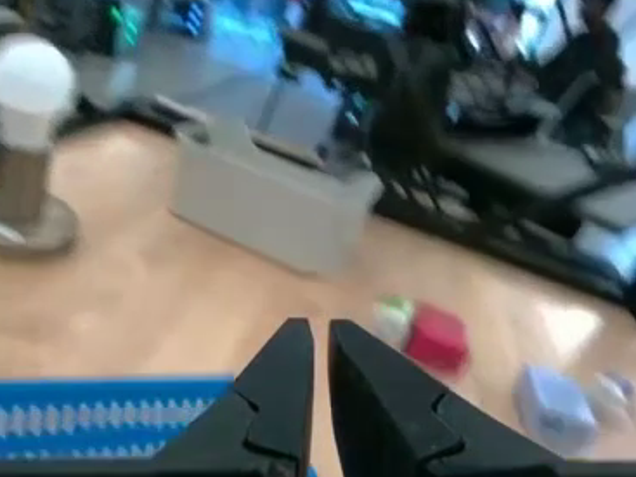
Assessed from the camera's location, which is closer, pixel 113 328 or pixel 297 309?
pixel 113 328

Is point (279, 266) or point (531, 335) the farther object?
point (531, 335)

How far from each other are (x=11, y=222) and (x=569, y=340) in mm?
552

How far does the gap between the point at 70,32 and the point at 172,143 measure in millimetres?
4362

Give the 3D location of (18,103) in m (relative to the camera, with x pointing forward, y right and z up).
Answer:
(0.369, -0.207, 0.093)

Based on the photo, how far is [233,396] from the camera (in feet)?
0.238

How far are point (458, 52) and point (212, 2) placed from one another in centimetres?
490.4

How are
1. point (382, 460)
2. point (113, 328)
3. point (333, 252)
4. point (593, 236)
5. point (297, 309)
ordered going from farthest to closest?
point (593, 236)
point (333, 252)
point (297, 309)
point (113, 328)
point (382, 460)

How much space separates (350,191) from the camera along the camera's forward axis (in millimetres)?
606

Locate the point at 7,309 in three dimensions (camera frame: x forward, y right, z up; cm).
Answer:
(35.3, -20.6, -4.7)

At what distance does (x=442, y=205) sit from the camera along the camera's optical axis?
0.854 m

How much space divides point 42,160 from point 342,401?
386mm

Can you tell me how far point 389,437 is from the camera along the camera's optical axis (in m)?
0.070

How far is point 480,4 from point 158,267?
1.431 ft

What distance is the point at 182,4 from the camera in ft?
16.274

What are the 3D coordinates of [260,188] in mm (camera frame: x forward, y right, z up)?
(516, -54, 46)

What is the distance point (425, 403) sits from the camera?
72 millimetres

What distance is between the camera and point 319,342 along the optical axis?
0.449 meters

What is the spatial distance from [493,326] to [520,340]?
2.9 centimetres

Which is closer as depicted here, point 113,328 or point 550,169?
point 113,328

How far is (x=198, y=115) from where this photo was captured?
85.3cm

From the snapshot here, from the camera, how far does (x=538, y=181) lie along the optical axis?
0.967 m

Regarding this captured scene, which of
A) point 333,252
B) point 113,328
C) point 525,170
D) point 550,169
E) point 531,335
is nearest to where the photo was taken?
point 113,328
